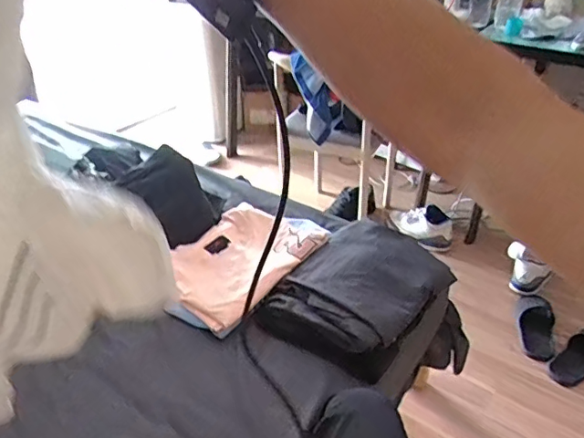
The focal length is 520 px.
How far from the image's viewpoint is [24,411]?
2.775 feet

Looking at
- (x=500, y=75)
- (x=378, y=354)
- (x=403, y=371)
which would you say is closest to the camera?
(x=500, y=75)

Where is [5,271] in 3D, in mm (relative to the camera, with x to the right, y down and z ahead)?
(-357, 65, 647)

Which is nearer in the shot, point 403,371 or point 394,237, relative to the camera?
point 394,237

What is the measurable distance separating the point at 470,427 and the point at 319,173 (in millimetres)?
1251

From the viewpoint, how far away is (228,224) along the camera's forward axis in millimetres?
1233

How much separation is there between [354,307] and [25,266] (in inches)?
21.23

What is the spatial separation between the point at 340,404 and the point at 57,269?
431mm

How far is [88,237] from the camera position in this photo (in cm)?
62.1

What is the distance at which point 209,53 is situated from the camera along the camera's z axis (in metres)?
2.392

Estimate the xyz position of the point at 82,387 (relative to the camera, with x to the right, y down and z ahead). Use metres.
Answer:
(-0.362, 0.291, 0.897)

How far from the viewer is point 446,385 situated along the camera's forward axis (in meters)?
1.383

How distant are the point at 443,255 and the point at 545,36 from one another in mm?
794

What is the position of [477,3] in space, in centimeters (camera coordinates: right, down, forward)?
(63.6, -73.9, 178.0)

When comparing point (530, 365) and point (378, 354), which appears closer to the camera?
point (378, 354)

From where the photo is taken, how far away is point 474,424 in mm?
1305

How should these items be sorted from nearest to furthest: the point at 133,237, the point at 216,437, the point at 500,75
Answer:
the point at 500,75 < the point at 133,237 < the point at 216,437

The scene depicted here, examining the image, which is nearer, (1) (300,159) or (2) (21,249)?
(2) (21,249)

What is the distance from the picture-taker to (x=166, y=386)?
2.961 ft

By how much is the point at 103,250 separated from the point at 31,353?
0.141 metres

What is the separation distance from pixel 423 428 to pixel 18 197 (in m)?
1.083

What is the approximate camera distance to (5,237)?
25.25 inches

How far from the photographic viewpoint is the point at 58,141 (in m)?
1.703
